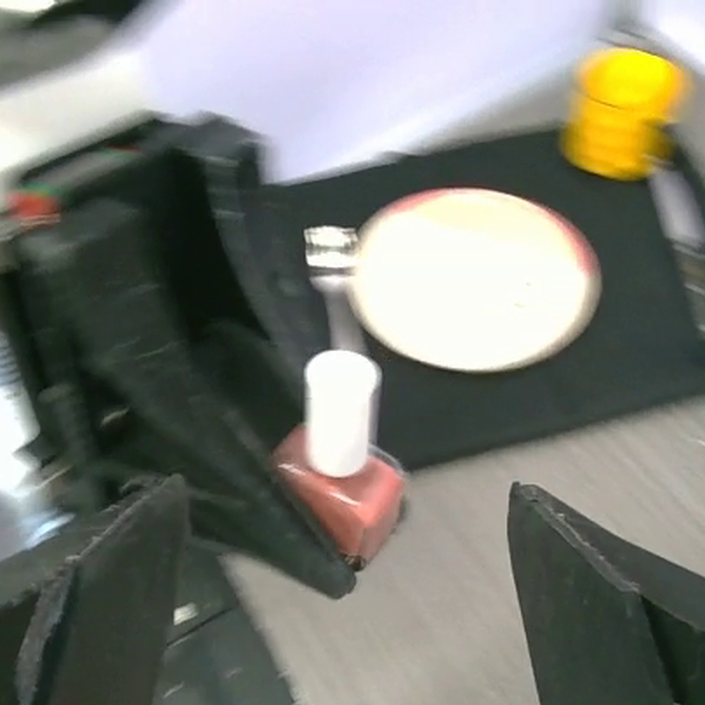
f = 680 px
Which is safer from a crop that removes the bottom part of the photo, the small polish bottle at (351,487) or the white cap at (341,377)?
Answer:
the white cap
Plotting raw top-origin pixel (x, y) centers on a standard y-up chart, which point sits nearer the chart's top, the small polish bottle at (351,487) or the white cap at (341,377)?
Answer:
the small polish bottle
